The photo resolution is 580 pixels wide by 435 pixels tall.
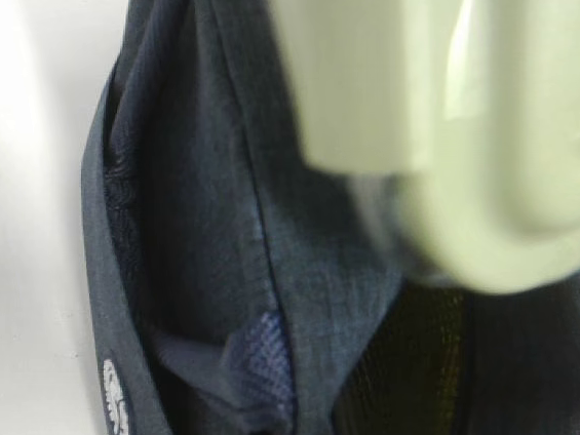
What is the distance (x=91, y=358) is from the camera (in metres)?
0.300

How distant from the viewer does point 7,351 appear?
0.955 ft

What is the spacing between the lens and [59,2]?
36.1cm

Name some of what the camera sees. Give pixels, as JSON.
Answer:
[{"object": "small white label", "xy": [118, 404]}]

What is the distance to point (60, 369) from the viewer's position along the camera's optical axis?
0.295 m

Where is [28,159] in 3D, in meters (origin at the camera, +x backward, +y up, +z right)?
(-0.324, 0.038, -0.170)

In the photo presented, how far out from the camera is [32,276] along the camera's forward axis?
30.5 centimetres

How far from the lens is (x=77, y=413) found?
11.48 inches

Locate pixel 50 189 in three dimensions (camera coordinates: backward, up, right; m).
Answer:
(-0.322, 0.018, -0.154)

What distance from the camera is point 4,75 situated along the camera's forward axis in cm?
33.6

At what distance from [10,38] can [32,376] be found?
0.740ft

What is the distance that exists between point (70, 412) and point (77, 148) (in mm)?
165

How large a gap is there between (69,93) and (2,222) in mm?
98

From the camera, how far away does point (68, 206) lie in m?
0.322

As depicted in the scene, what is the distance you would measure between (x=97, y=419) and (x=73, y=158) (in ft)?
0.534
